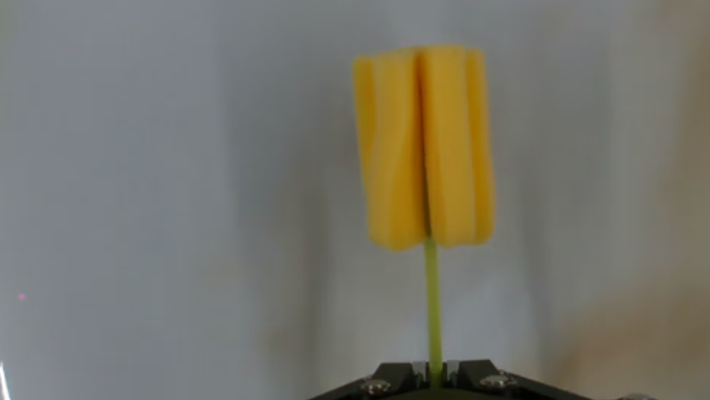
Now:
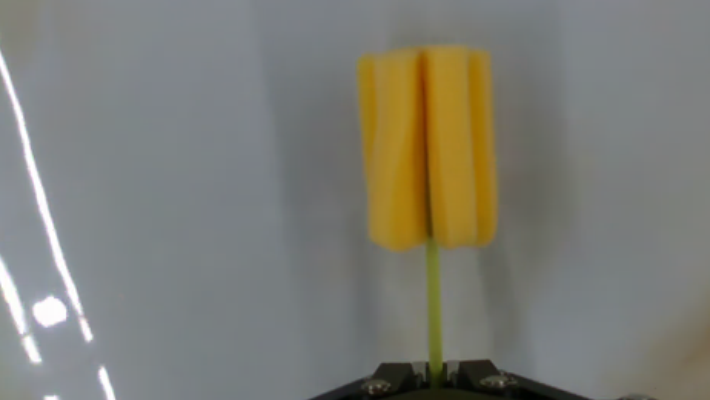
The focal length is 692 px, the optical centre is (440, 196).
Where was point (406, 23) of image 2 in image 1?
[268, 61]
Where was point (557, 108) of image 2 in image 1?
hidden
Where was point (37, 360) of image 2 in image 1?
out of view
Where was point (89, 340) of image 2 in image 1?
out of view
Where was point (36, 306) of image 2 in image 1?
out of view
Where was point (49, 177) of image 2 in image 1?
out of view
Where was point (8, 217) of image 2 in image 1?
out of view
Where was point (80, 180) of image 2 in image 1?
out of view
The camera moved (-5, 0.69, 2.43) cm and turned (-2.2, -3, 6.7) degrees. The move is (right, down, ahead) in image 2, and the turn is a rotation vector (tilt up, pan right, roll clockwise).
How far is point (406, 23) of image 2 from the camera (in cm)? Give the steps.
Match in image 1: (268, 61)
Lens distortion: small
Without the rotation = (268, 61) rotated by (2.2, 3, -6.7) degrees = (289, 54)
Disparity in x = 289 - 406 = -117 px
Pixels from centre = 289 - 440 = -151 px
Depth = (focal length * move right - pixels from centre * move ahead) / disparity = (692 * (-5) - (-151) * 2.43) / (-117) = (-3460 - (-366.93)) / (-117) = -3093.07 / (-117) = 26.4 cm
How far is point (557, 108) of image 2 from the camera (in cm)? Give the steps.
Match in image 1: hidden, so can't triangulate
Depth: about 27.8 cm
